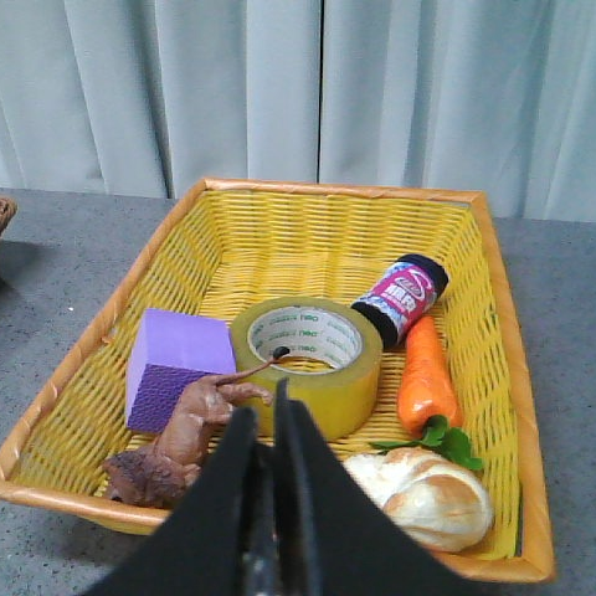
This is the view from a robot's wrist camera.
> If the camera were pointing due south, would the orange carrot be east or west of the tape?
west
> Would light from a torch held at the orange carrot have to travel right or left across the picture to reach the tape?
left
